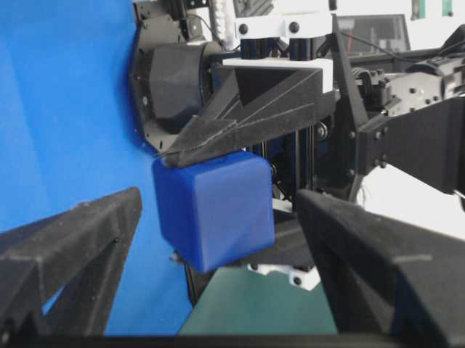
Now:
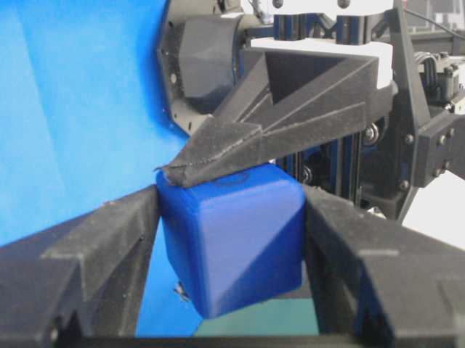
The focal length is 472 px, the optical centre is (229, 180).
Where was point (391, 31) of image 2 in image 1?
[332, 50]
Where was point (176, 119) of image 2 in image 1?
[148, 138]
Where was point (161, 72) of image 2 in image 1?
[134, 94]
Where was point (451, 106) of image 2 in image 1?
[386, 111]
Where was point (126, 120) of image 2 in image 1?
[103, 140]
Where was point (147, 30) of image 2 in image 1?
[120, 57]
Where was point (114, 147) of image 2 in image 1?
[92, 165]
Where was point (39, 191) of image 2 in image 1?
[25, 206]
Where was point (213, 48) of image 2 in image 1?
[181, 73]
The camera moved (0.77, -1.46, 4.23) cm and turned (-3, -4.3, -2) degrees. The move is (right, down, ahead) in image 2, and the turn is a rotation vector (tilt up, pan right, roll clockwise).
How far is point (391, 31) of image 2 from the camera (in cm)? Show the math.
In image 1: (332, 50)
Lens distortion: small
Without the rotation = (332, 50) rotated by (3, 4.3, 2) degrees = (377, 25)
Disparity in x = 377 − 391 = -14 px
Pixels from centre = 377 − 229 = 148 px
Depth = (focal length × move right − pixels from centre × move ahead) ÷ disparity = (472 × 0.77 − 148 × 4.23) ÷ (-14) = (363.44 − 626.04) ÷ (-14) = -262.6 ÷ (-14) = 18.8 cm
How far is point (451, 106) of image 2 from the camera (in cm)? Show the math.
In image 1: (386, 111)
Lens distortion: small
Without the rotation = (386, 111) rotated by (3, 4.3, 2) degrees = (431, 90)
Disparity in x = 431 − 451 = -20 px
Pixels from centre = 431 − 229 = 202 px
Depth = (focal length × move right − pixels from centre × move ahead) ÷ disparity = (472 × 0.77 − 202 × 4.23) ÷ (-20) = (363.44 − 854.46) ÷ (-20) = -491.02 ÷ (-20) = 24.6 cm
